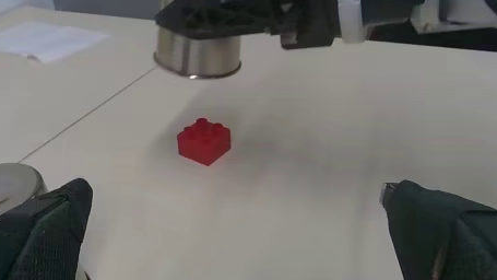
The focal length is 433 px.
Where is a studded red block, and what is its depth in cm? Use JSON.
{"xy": [205, 141], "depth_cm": 33.6}
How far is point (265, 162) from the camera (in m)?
0.337
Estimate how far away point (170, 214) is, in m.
0.295
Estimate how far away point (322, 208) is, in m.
0.288
